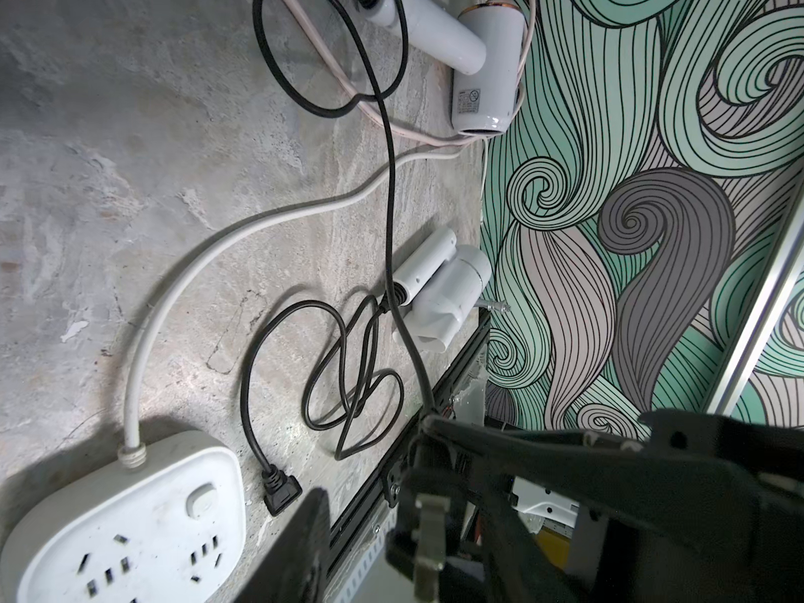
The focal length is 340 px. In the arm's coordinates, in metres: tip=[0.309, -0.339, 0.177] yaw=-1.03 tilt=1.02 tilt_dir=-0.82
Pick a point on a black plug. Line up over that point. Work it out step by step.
Black plug: at (424, 512)
Where the gripper would land: (150, 366)
Error right in the picture ~ 0.000 m
Error up in the picture ~ -0.001 m
Picture right, in the arm's axes = (cos(yaw), sin(yaw)) = (cos(-1.03), sin(-1.03)) = (0.515, -0.857)
Picture up, in the arm's axes = (-sin(yaw), cos(yaw)) = (0.857, 0.515)
Move = error right * picture right + error up * picture up = 0.000 * (0.515, -0.857) + (-0.001) * (0.857, 0.515) = (-0.001, -0.001) m
New position = tip + move = (0.309, -0.339) + (-0.001, -0.001) = (0.308, -0.340) m
Distance to move = sqrt((-0.001)**2 + (-0.001)**2) = 0.001 m
Lined up already (within 0.02 m)? 0.001 < 0.02, so yes
